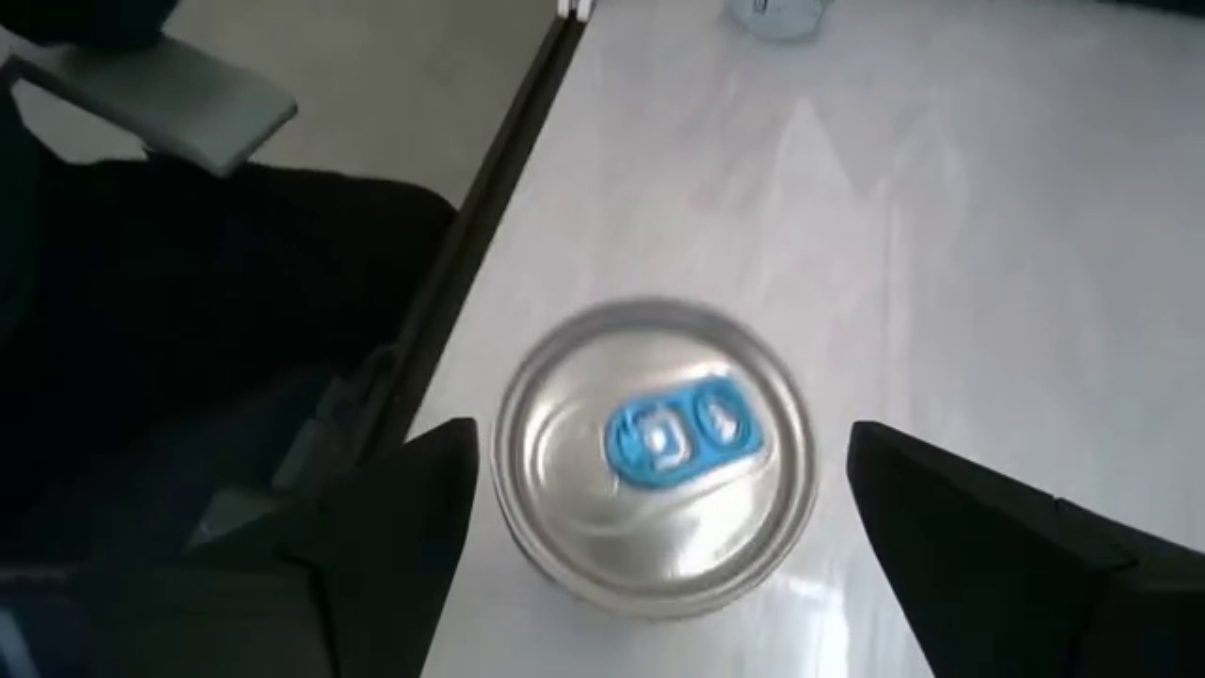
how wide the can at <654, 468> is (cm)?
4.9 cm
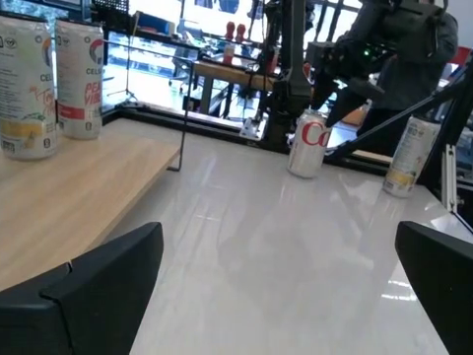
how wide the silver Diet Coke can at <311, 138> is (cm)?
6.3 cm
